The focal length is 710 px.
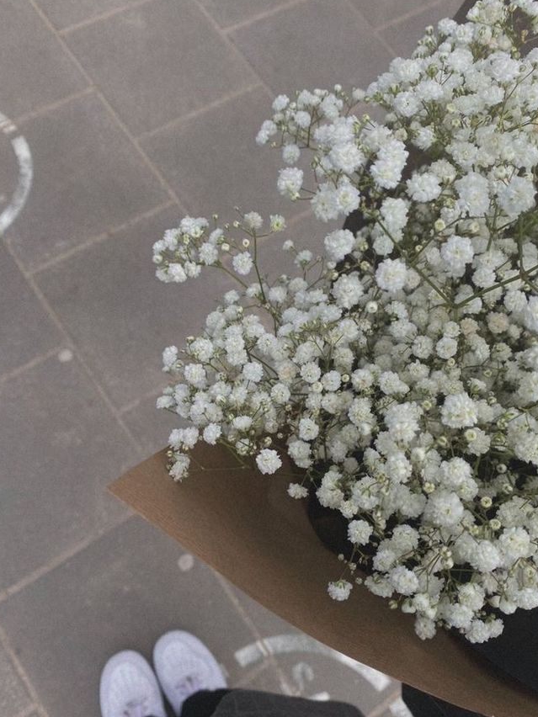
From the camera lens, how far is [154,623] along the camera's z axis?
187 centimetres

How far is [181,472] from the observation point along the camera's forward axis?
2.80 ft

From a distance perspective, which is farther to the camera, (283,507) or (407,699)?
(407,699)

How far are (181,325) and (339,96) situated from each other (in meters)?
1.18

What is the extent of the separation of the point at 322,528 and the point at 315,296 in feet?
1.00

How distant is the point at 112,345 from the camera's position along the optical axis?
208cm

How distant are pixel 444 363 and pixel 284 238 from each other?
1.57 meters

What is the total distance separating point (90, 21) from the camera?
249cm

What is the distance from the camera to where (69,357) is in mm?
2053

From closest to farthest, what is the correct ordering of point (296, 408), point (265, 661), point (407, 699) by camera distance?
point (296, 408) → point (407, 699) → point (265, 661)

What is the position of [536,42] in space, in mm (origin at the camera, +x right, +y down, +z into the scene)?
(420, -496, 1114)

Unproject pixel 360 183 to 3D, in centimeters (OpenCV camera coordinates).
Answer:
(11, -21, 85)

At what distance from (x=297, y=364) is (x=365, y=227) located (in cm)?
20

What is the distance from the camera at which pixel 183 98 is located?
245 centimetres

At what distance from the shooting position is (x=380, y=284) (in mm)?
796

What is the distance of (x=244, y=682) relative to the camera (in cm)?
186

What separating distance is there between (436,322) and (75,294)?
59.8 inches

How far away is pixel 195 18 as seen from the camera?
257cm

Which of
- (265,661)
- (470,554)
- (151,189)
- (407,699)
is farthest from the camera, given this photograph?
(151,189)

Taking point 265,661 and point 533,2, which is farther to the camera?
point 265,661

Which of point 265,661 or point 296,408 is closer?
point 296,408

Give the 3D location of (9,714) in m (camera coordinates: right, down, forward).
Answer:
(-0.63, 0.86, 1.72)

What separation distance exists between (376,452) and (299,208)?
1688 mm
